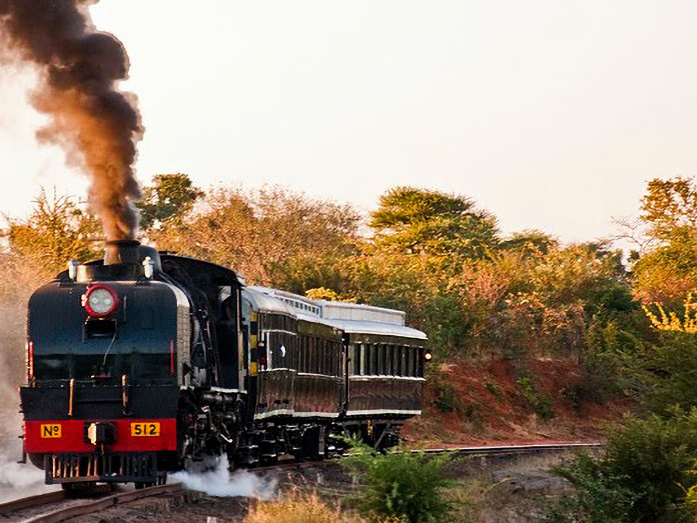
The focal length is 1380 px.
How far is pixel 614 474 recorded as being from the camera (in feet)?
83.5

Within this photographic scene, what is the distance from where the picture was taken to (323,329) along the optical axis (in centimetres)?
2784

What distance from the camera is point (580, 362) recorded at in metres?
59.2

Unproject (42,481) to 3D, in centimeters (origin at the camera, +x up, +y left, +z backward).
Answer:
(-388, 540, -2420)

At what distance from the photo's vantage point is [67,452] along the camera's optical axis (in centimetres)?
1911

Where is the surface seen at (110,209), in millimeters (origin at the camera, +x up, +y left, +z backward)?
(834, 3784, -21829)

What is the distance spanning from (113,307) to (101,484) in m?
3.77

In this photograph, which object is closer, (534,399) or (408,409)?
(408,409)

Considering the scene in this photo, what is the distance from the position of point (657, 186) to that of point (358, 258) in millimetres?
26374

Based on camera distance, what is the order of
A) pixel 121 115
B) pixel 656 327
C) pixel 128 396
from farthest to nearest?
pixel 656 327, pixel 121 115, pixel 128 396

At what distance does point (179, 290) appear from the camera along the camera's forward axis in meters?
19.9

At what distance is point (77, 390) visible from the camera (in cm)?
1907

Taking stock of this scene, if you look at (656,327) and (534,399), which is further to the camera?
(534,399)

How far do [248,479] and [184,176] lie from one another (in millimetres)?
55699

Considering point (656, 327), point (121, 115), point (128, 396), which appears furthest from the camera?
point (656, 327)

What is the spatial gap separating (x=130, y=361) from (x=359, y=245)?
173 ft

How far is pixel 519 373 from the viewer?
56149 mm

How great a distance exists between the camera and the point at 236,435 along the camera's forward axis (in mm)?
22720

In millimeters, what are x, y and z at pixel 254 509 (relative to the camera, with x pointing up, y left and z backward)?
(-3360, 1271, -18748)

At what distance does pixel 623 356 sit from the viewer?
35728 millimetres

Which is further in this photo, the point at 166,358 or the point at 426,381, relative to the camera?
the point at 426,381

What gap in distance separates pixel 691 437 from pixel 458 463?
652 cm

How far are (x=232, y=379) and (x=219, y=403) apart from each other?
923 mm
